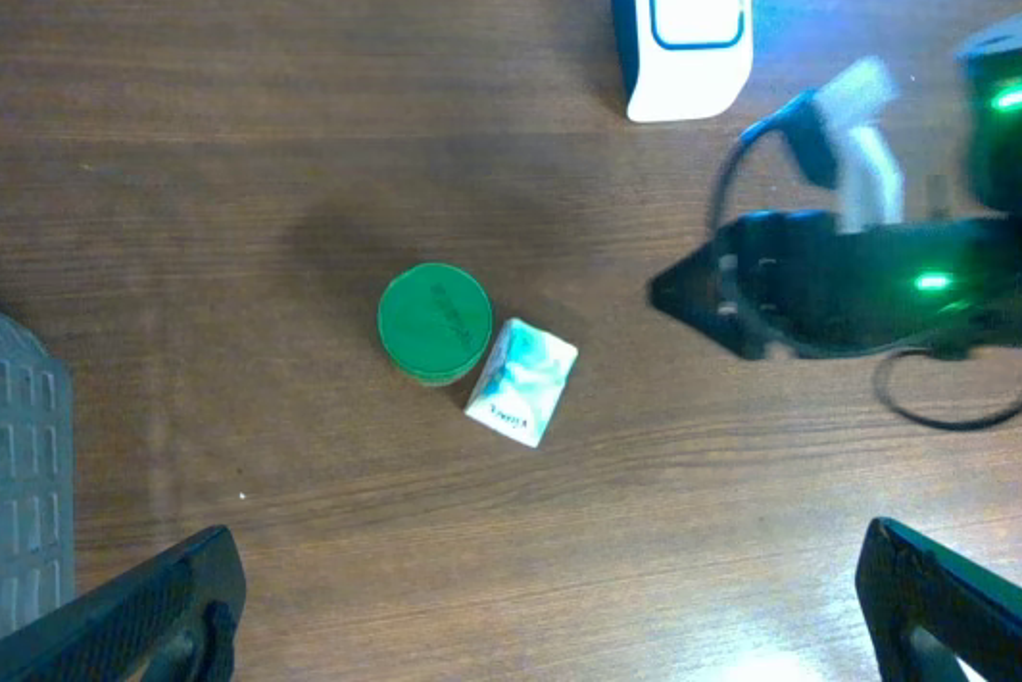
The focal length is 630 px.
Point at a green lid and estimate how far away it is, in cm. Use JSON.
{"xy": [435, 314], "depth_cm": 36.3}
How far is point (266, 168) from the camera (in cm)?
43.7
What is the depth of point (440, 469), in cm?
42.9
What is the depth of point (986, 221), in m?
0.247
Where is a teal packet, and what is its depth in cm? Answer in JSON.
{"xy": [529, 364], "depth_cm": 42.1}
